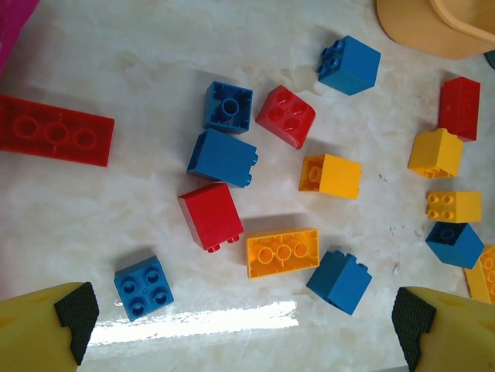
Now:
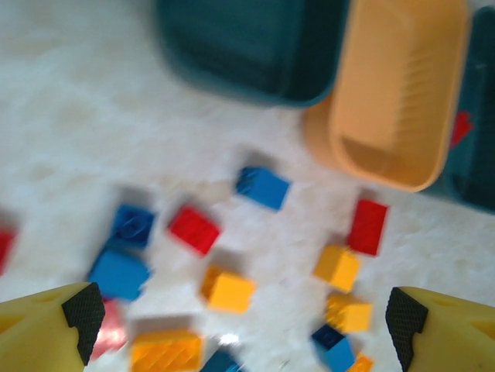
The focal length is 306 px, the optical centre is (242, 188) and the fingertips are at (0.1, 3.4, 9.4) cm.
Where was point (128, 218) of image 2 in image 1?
[224, 97]
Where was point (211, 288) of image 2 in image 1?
[314, 178]
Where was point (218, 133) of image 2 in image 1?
[293, 14]
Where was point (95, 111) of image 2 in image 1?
out of view
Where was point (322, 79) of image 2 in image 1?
out of view
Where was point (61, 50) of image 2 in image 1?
out of view
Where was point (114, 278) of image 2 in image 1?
[221, 163]
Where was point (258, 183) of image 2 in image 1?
[347, 55]
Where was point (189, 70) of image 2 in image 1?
out of view
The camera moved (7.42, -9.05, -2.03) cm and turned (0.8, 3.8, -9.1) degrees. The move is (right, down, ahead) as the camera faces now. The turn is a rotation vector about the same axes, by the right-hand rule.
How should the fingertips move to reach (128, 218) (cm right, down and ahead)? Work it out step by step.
In image 1: (224, 97)
Lens distortion: small
With the camera's turn undone = (224, 97) rotated by (-0.8, -3.8, 9.1) degrees = (218, 98)
Disparity in y = 98 - 218 = -120 px
Pixels from centre = 98 - 188 = -90 px
Depth = (focal length * move down - pixels from centre * move ahead) / disparity = (306 * (-9.05) - (-90) * (-2.03)) / (-120) = (-2769.3 - 182.7) / (-120) = -2952 / (-120) = 24.6 cm
Right of the camera = (x - centre x) * depth / focal length = (128 - 242) * 24.6 / 306 = -9.2 cm
Down from the camera = (y - centre y) * depth / focal length = (218 - 188) * 24.6 / 306 = 2.4 cm
Offset = (right, down, depth) - fingertips = (-9.2, 2.4, 24.6) - (0.1, 3.4, 9.4) = (-9.3, -1.0, 15.2) cm
Between the fingers? no
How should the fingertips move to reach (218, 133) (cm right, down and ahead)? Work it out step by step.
In image 1: (293, 14)
Lens distortion: small
With the camera's turn undone = (293, 14) rotated by (-0.8, -3.8, 9.1) degrees = (298, 30)
Disparity in y = 30 - 133 = -103 px
Pixels from centre = 30 - 188 = -158 px
Depth = (focal length * move down - pixels from centre * move ahead) / disparity = (306 * (-9.05) - (-158) * (-2.03)) / (-103) = (-2769.3 - 320.74) / (-103) = -3090.04 / (-103) = 30.0 cm
Right of the camera = (x - centre x) * depth / focal length = (218 - 242) * 30.0 / 306 = -2.4 cm
Down from the camera = (y - centre y) * depth / focal length = (133 - 188) * 30.0 / 306 = -5.4 cm
Offset = (right, down, depth) - fingertips = (-2.4, -5.4, 30.0) - (0.1, 3.4, 9.4) = (-2.5, -8.8, 20.6) cm
Between the fingers? no
